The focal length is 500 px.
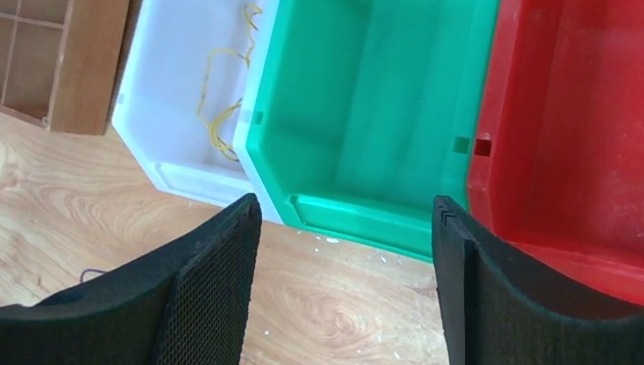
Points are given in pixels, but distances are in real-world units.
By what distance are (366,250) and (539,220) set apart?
0.11m

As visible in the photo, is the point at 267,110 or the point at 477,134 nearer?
the point at 477,134

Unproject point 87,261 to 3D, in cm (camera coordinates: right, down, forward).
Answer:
(-20.5, 6.8, 46.2)

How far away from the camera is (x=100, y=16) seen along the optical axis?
17.30 inches

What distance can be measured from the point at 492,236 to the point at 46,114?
1.554ft

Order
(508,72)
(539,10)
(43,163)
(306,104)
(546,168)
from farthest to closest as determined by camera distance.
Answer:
(43,163) > (306,104) > (546,168) > (539,10) > (508,72)

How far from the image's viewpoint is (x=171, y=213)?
410 mm

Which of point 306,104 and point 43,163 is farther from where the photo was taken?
point 43,163

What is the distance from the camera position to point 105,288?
0.278ft

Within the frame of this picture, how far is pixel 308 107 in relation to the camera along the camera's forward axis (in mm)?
287

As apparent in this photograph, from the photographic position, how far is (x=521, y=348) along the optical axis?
0.215 feet

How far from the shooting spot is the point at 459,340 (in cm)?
10.7

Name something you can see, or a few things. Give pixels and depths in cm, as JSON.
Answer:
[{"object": "wooden divider tray", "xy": [90, 21], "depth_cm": 43.3}, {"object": "green bin", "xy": [379, 44], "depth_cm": 31.7}]

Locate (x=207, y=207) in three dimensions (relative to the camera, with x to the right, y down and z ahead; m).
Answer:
(-0.086, 0.018, 0.390)

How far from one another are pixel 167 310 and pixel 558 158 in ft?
0.74

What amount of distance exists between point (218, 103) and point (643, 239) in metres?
0.30

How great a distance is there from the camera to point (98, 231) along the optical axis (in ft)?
1.50

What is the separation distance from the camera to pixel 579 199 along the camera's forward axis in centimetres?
24.1
